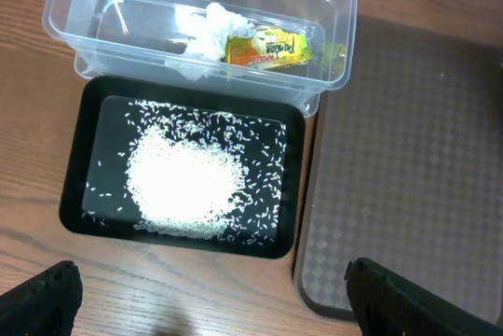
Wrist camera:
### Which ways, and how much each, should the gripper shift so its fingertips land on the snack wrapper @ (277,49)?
right: 8.7 cm, up: 3.7 cm, forward: 36.2 cm

